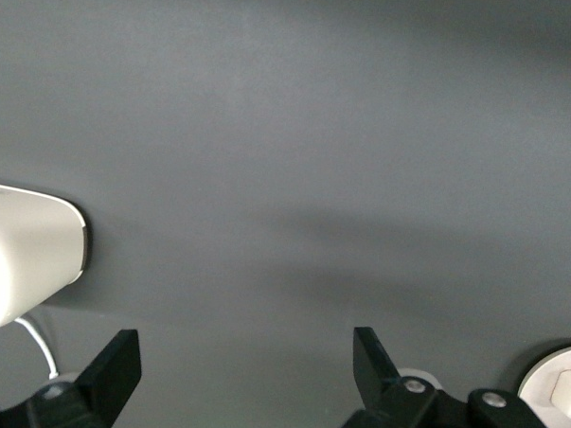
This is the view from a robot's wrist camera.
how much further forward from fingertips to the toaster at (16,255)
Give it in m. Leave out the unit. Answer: 0.237
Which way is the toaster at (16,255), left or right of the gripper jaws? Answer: left
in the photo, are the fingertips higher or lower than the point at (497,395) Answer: higher
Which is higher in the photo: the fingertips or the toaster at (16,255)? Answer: the toaster at (16,255)
